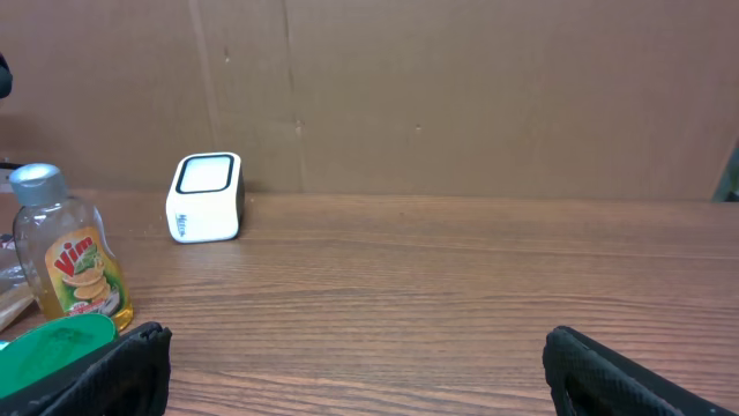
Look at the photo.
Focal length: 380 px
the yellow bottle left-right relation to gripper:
left
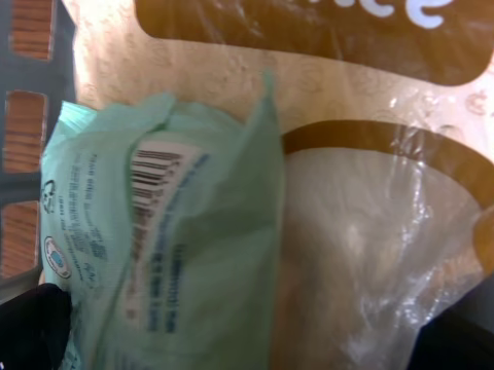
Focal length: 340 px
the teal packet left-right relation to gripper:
left
